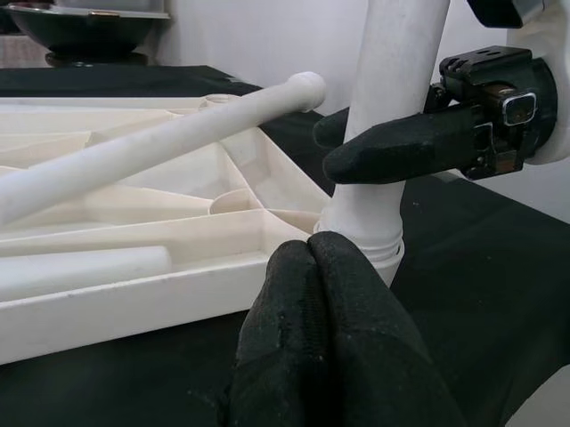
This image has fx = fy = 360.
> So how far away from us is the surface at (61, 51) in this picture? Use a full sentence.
The surface at (61, 51) sits 0.879 m from the camera.
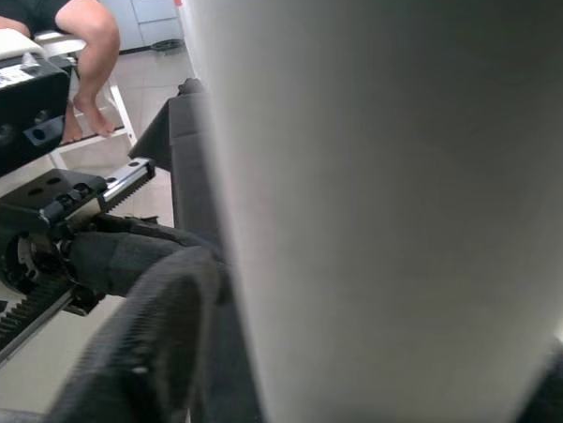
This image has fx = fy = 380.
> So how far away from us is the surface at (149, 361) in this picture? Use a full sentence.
The surface at (149, 361) sits 0.061 m from the camera.
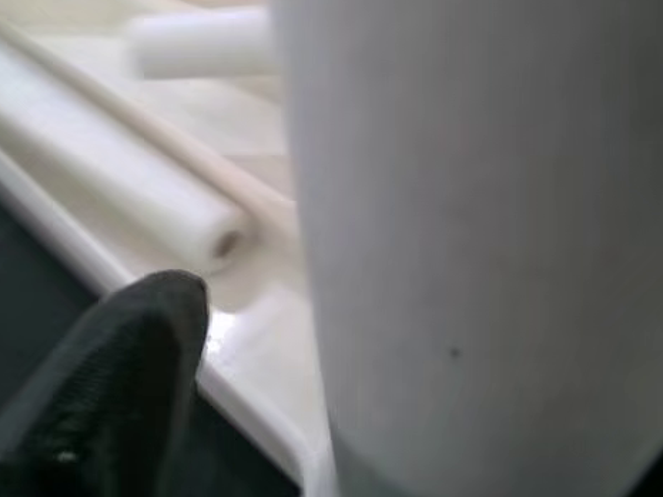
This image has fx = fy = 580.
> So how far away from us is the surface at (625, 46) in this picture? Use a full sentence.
The surface at (625, 46) sits 0.041 m from the camera.
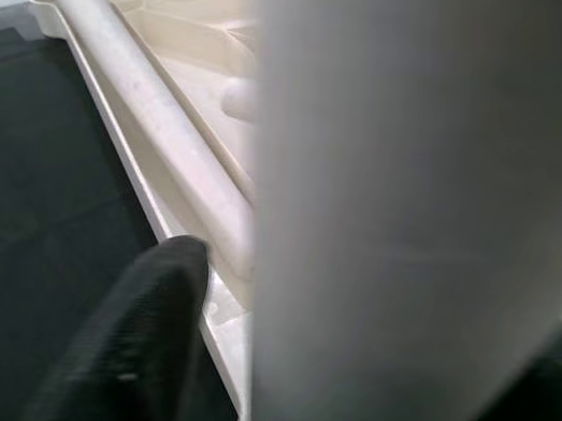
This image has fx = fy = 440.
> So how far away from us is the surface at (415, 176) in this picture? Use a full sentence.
The surface at (415, 176) sits 0.047 m from the camera.
